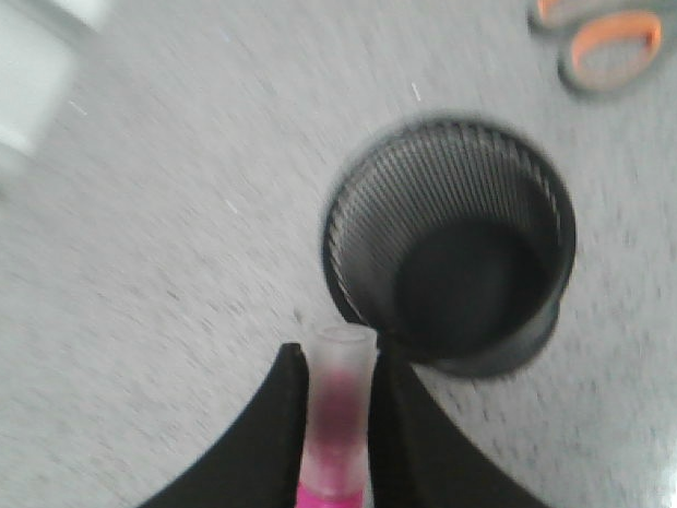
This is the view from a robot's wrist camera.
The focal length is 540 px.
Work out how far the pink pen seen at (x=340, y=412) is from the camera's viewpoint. about 11.6cm
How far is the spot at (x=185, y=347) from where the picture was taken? about 32.8cm
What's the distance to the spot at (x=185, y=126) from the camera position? about 38.1cm
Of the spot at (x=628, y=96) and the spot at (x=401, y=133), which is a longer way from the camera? the spot at (x=628, y=96)
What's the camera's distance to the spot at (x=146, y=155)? about 38.5cm
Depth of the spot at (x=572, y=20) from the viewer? about 30.1cm
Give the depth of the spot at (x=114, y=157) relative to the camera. about 39.5cm
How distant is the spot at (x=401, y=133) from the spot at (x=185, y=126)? about 22.4cm
